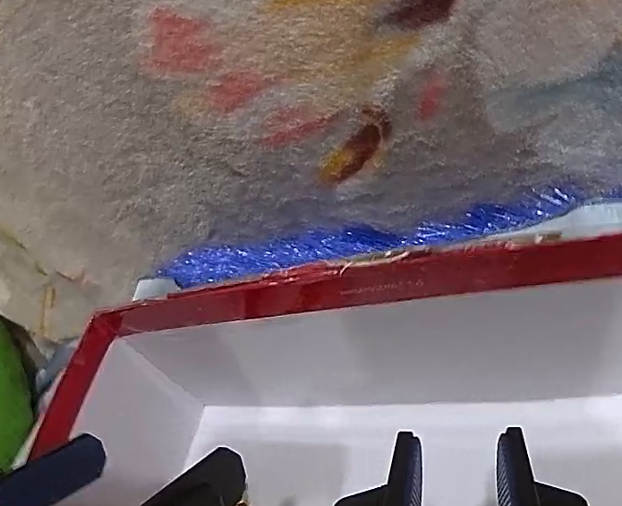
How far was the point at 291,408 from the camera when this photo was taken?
27.8 cm

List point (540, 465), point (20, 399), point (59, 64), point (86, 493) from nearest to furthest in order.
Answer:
point (540, 465) < point (86, 493) < point (59, 64) < point (20, 399)

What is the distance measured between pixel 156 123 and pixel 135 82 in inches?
1.10

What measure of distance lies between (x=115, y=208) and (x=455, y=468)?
261mm

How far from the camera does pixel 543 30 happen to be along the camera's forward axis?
0.190 m

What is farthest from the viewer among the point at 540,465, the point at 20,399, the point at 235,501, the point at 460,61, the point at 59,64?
the point at 20,399

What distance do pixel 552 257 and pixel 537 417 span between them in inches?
3.34

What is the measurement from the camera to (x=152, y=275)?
385 millimetres

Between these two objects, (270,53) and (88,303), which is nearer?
(270,53)

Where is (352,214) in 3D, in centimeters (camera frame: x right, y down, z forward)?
(2.2, -2.1, 30.3)

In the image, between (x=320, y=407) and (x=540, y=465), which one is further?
(x=320, y=407)

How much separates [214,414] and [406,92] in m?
0.202

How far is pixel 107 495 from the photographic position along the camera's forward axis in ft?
0.809

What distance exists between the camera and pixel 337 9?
207mm

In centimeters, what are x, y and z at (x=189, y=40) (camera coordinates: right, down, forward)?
(-5.9, -9.5, 23.6)

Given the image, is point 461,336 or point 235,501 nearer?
point 235,501

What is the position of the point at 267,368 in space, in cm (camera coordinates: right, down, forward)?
(-2.1, 5.2, 25.2)

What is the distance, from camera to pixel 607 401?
186 mm

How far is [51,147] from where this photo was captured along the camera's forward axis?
312 mm

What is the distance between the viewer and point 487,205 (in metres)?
0.275

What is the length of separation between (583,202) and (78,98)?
0.272 meters

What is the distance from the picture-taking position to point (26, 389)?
0.492 metres

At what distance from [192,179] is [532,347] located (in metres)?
0.211
